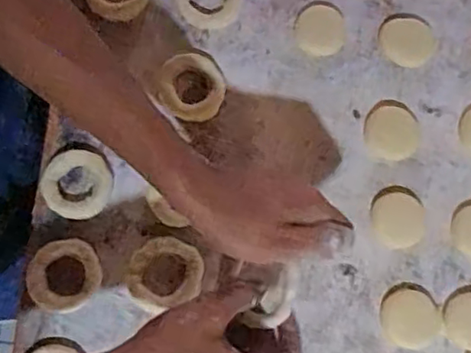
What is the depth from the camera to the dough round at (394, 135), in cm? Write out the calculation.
Opposite edges: (391, 102), (391, 161)
Actual size across the view ≈ 5.2 cm
Apparent size = 161 − 102 = 59 px
Focal length ≈ 600 px
Depth = focal length × actual size / apparent size = 600 × 5.2 / 59 = 52.9 cm
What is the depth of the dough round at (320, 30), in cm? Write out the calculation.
Opposite edges: (320, 2), (320, 57)
Actual size across the view ≈ 4.9 cm
Apparent size = 57 − 2 = 55 px
Depth = focal length × actual size / apparent size = 600 × 4.9 / 55 = 53.5 cm
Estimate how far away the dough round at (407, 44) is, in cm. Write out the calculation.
Opposite edges: (378, 40), (435, 40)
Actual size across the view ≈ 5.1 cm
Apparent size = 435 − 378 = 57 px
Depth = focal length × actual size / apparent size = 600 × 5.1 / 57 = 53.7 cm
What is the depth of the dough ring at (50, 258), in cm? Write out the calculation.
Opposite edges: (25, 275), (102, 275)
Actual size across the view ≈ 6.4 cm
Apparent size = 102 − 25 = 77 px
Depth = focal length × actual size / apparent size = 600 × 6.4 / 77 = 49.9 cm
